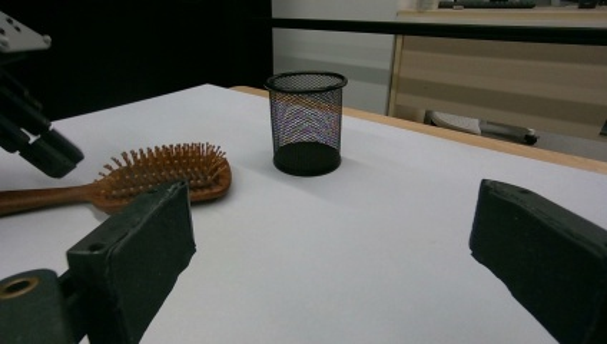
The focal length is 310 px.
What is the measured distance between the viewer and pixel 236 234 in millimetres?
266

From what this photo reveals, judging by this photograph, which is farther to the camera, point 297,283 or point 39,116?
point 39,116

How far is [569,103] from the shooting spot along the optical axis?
114.5 centimetres

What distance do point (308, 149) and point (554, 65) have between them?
1255 millimetres

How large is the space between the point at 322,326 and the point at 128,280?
15.4 centimetres

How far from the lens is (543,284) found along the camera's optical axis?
0.072 meters

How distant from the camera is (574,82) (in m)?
1.110

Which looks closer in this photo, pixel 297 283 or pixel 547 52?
pixel 297 283

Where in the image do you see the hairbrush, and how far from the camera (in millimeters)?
[165,172], 320 millimeters

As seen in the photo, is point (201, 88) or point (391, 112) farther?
point (391, 112)

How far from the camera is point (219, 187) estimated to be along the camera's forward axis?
0.308 m

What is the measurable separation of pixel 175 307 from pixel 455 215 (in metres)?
0.242

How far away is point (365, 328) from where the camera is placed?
18.7cm

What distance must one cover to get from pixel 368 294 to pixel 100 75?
1.417 m

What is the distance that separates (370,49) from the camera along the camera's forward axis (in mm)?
1475

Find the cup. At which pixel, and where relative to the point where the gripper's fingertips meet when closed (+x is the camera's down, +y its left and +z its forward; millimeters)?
(307, 122), offset (-57, 4, 209)

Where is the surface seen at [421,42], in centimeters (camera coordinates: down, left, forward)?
(-56.4, -51.9, 135.1)

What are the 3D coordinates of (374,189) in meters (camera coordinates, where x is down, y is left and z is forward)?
(0.019, -0.075, 0.325)

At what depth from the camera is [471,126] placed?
180.2 cm
